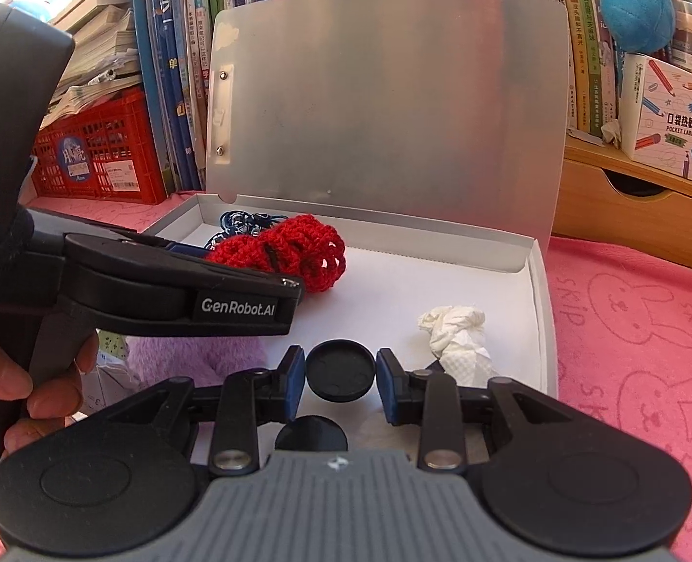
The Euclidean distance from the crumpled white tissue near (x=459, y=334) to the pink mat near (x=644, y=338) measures 16.8 centimetres.
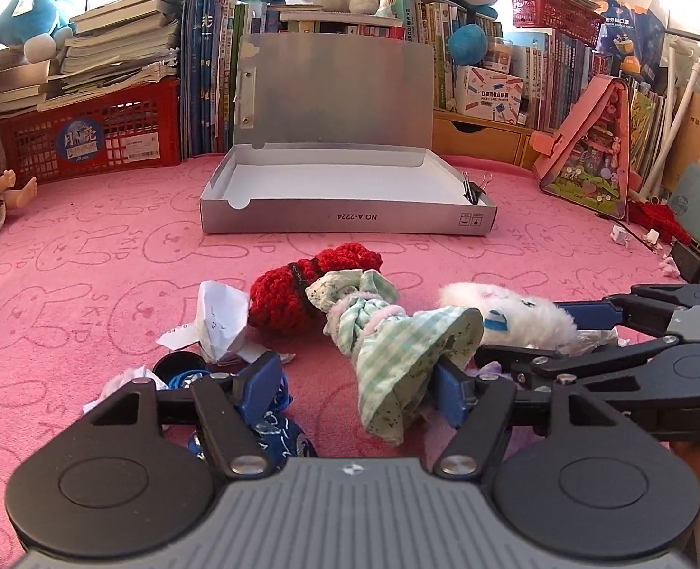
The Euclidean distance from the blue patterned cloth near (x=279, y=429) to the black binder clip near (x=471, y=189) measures 35.0 centimetres.
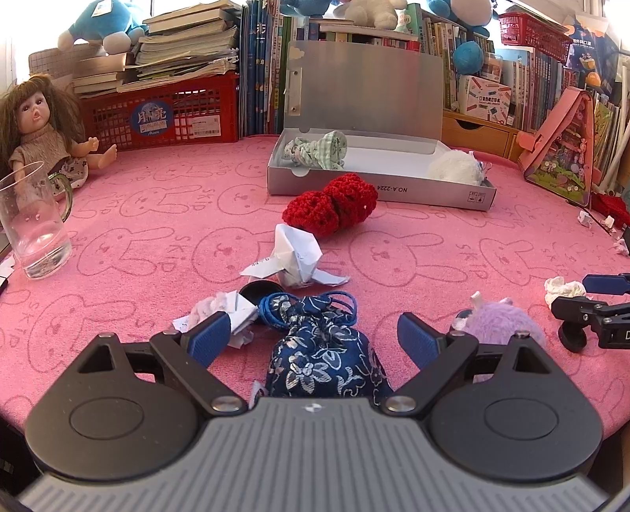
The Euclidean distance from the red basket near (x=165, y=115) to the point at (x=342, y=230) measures 47.3 centimetres.
